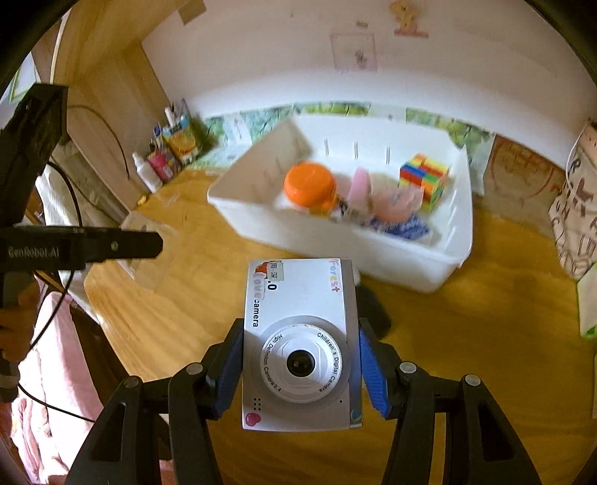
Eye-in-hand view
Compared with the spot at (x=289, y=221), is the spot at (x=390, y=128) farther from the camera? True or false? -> True.
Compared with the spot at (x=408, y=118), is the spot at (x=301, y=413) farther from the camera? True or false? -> False.
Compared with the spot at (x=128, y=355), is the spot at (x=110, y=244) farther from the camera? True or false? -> False.
